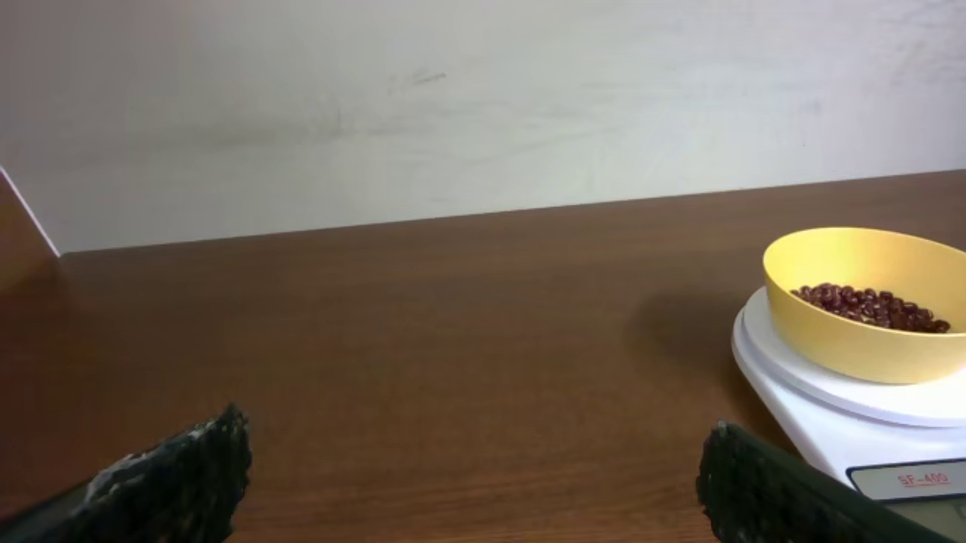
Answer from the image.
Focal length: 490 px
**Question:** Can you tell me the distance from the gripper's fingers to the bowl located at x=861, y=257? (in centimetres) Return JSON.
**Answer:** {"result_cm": 35.5}

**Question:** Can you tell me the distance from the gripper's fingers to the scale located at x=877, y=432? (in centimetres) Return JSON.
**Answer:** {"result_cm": 27.7}

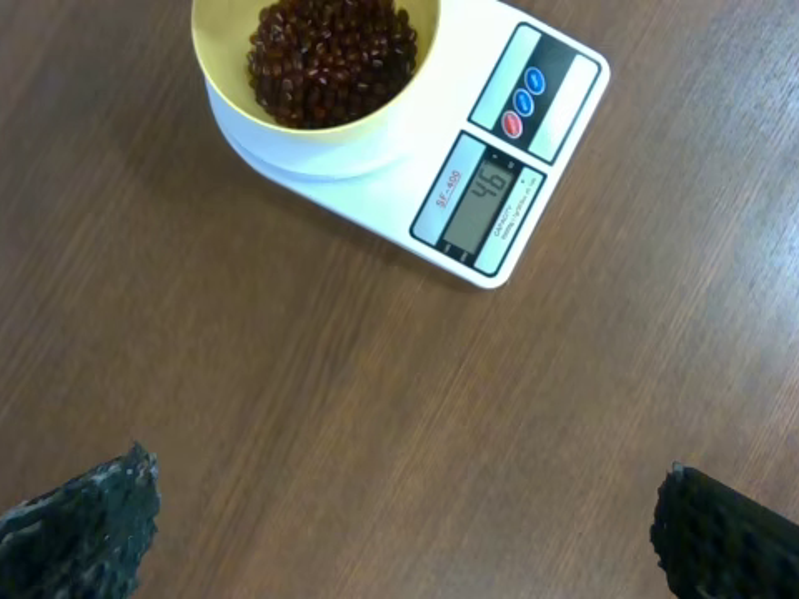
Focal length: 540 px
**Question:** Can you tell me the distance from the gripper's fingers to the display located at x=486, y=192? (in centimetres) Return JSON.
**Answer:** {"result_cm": 23.6}

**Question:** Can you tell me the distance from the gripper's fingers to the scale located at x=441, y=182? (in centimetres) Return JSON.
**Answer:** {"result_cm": 23.4}

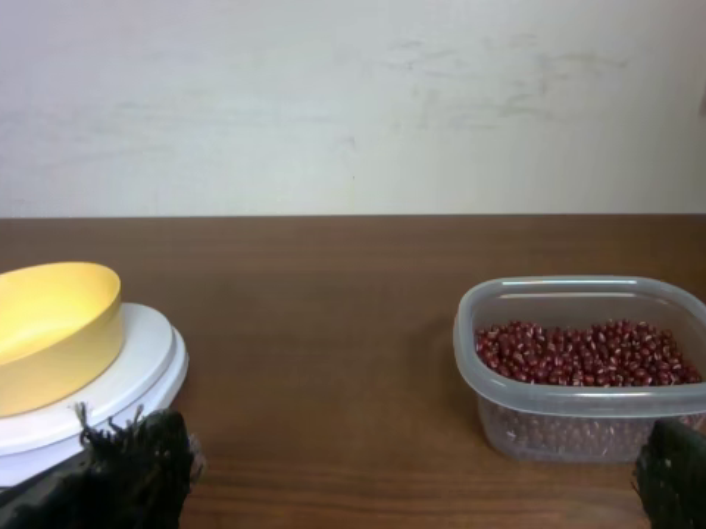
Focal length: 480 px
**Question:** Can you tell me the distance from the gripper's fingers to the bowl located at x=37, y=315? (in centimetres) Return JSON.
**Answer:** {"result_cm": 37.4}

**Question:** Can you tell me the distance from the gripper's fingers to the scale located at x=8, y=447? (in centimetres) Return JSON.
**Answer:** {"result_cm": 30.0}

